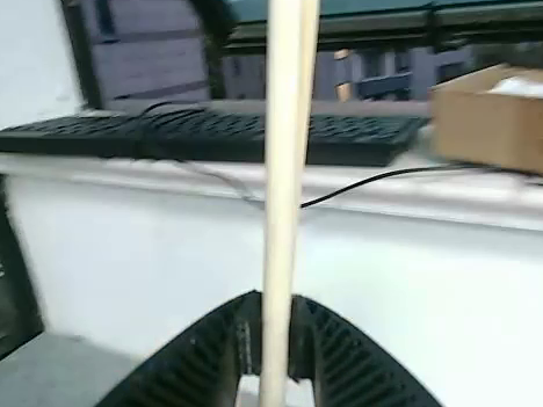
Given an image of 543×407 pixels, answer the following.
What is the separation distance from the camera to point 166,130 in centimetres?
47.4

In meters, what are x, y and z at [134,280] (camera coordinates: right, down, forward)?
(-0.151, 0.085, 0.594)

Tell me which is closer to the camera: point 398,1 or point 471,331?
point 471,331

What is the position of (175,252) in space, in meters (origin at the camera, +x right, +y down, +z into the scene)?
(-0.097, 0.050, 0.543)

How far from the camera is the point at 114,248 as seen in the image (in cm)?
59.2

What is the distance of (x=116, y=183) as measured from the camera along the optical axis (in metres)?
0.519

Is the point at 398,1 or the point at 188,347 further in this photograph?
the point at 398,1

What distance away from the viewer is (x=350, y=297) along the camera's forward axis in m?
0.449

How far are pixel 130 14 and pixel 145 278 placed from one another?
0.391 metres

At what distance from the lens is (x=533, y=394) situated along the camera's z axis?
15.41 inches

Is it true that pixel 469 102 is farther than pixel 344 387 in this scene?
Yes

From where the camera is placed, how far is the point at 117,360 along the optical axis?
64.1 centimetres

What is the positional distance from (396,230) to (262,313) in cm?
29.8

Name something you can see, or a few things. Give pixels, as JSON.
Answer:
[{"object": "smooth pale wood chopstick", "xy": [288, 101]}]

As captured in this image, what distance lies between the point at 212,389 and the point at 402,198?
0.936ft

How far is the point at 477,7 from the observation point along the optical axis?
1.919ft

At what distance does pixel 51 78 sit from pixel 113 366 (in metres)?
0.350

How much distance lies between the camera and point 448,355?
1.373ft
